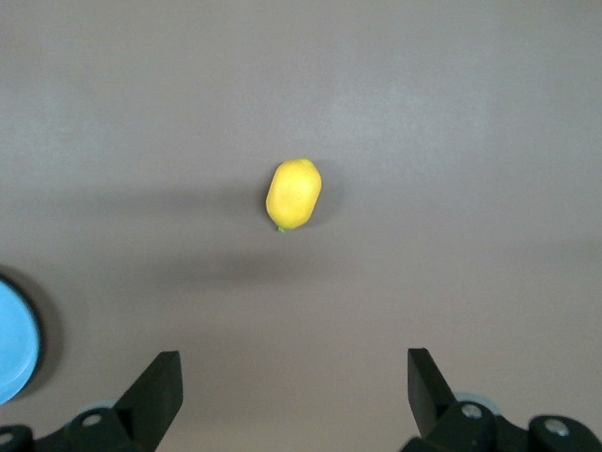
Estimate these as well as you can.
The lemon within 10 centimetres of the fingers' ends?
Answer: No
